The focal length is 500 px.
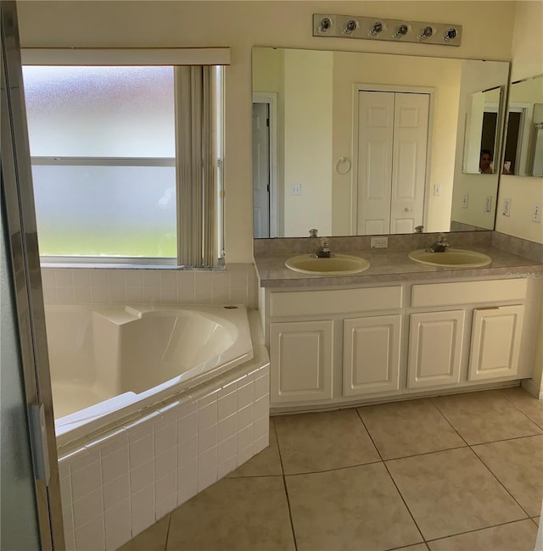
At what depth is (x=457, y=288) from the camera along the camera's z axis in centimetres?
277

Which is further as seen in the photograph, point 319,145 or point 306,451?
point 319,145

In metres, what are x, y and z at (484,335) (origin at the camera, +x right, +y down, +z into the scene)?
(1.23, 0.35, 2.88)

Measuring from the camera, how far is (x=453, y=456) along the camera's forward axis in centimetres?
240

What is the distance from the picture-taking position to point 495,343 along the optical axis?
115 inches

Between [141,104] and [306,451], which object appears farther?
[141,104]

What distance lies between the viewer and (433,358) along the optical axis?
112 inches

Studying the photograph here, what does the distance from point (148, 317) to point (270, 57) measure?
5.29 ft

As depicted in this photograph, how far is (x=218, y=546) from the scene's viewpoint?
184 cm

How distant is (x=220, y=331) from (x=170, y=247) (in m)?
0.74

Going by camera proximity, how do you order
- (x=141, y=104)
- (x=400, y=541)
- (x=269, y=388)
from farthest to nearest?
1. (x=141, y=104)
2. (x=269, y=388)
3. (x=400, y=541)

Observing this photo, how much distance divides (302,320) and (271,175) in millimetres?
893

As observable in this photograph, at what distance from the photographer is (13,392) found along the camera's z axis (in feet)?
2.82

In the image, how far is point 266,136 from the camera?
9.41ft

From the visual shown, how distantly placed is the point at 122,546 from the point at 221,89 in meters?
2.30

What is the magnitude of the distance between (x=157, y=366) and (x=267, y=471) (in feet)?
2.75

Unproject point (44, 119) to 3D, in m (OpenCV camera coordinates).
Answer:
(-1.33, -0.91, 2.91)

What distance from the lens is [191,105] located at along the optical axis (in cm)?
277

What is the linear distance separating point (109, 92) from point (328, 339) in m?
1.89

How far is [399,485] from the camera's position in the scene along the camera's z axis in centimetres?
218

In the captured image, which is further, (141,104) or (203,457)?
(141,104)

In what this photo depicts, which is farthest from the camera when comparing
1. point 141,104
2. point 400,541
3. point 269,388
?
point 141,104

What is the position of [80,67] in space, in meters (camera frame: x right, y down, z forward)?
(-1.08, -1.17, 2.80)
